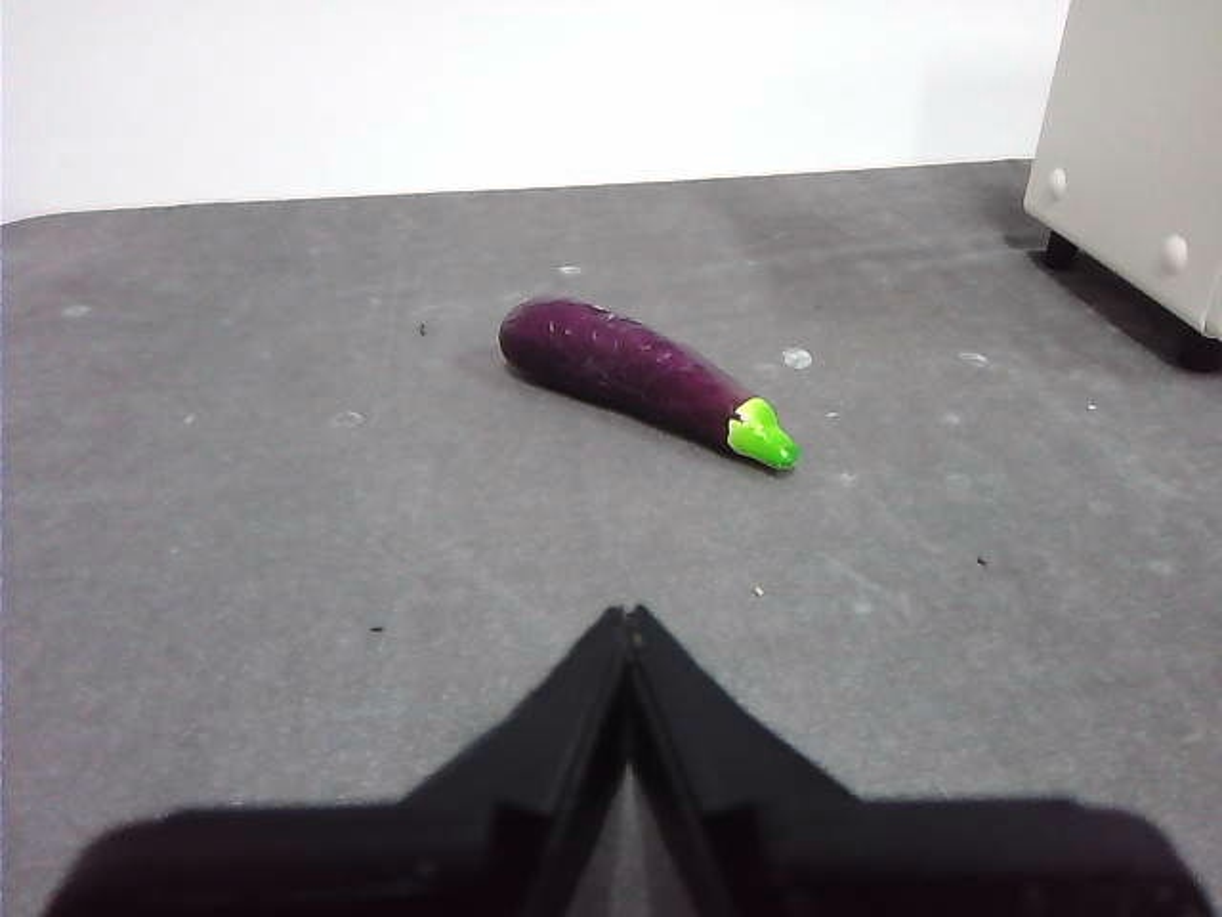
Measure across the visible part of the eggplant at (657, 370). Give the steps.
Physical span ≈ 3.9 cm
Endpoints: (639, 419), (669, 338)
Span in pixels = √((669 − 639)² + (419 − 338)²) = 86 px
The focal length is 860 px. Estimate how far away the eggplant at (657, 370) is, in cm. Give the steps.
Depth = focal length × physical span / span in pixels = 860 × 3.9 / 86 = 39.0 cm
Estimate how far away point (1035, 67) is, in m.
0.717
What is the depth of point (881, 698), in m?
0.264
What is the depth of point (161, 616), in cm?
29.9
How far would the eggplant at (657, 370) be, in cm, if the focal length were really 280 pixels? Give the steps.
Depth = focal length × physical span / span in pixels = 280 × 3.9 / 86 = 12.7 cm
